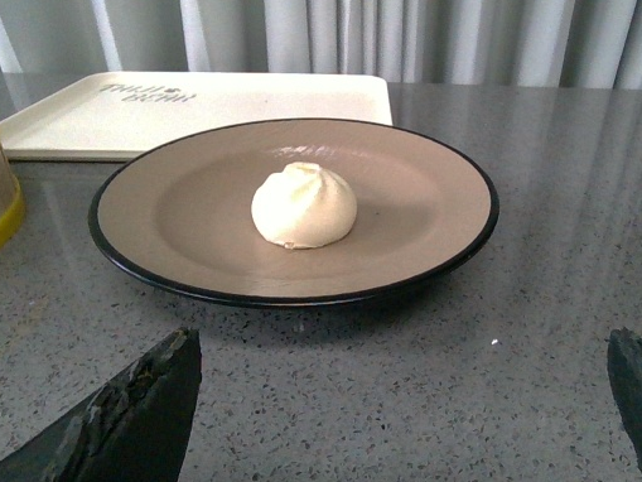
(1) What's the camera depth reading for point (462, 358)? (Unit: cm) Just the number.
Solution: 23.4
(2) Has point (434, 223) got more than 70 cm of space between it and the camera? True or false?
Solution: False
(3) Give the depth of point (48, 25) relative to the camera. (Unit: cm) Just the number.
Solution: 72.7
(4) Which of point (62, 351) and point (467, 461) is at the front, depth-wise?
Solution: point (467, 461)
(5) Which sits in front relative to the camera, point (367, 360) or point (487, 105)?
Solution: point (367, 360)
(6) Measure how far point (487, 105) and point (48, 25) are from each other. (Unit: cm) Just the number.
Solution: 62.1
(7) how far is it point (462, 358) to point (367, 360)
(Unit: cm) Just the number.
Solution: 4.5
